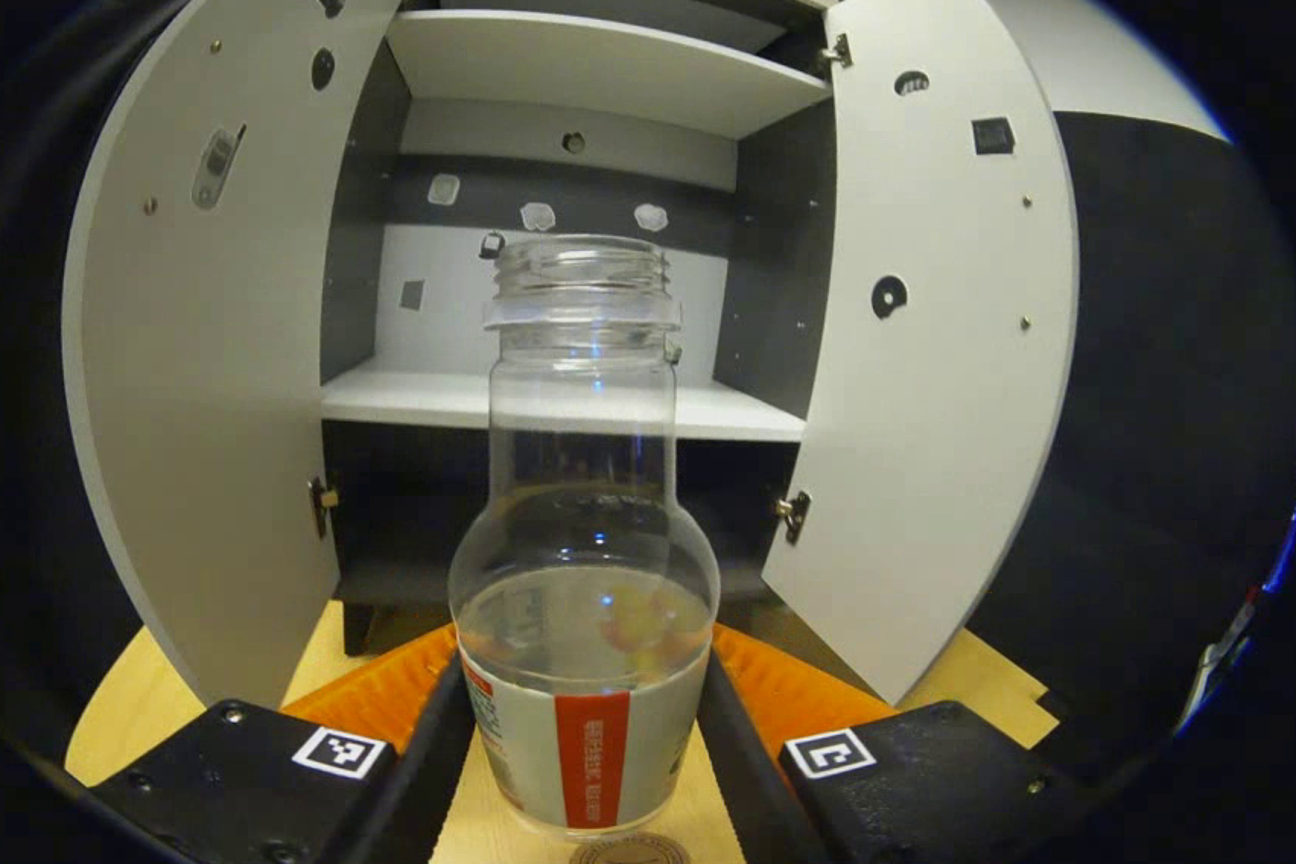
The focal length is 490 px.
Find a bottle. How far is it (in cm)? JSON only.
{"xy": [584, 578], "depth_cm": 9.3}
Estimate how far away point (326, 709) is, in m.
0.083
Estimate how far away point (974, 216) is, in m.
0.238
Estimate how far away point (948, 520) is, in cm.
27.1
